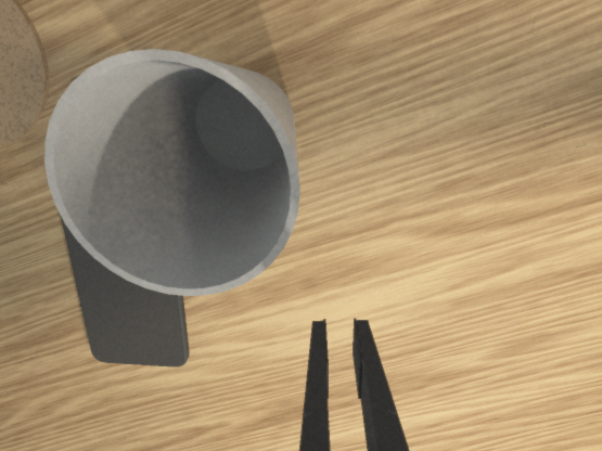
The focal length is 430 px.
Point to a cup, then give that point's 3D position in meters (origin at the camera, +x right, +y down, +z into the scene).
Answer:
(175, 169), at (-0.062, -0.028, 0.215)

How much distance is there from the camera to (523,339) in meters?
0.287

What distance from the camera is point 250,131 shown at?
24.2cm

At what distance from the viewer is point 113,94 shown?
151mm

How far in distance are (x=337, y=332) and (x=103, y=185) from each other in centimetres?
18.8

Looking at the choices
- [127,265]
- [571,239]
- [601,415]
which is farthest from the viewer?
[601,415]

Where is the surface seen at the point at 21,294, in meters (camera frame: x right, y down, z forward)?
(-0.196, 0.048, 0.306)

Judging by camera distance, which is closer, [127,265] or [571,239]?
[127,265]

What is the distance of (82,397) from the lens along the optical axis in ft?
1.123

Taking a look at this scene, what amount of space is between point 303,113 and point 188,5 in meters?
0.080

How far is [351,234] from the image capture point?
0.267 m

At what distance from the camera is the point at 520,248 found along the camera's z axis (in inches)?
10.26

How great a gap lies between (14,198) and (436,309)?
28.2 centimetres

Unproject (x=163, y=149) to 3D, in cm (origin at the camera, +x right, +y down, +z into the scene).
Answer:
(-6.7, -3.7, 20.9)

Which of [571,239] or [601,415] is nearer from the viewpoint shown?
[571,239]

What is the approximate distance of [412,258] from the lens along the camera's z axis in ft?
0.885

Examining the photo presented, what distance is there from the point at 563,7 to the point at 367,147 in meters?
0.118

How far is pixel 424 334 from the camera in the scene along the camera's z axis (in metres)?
0.292
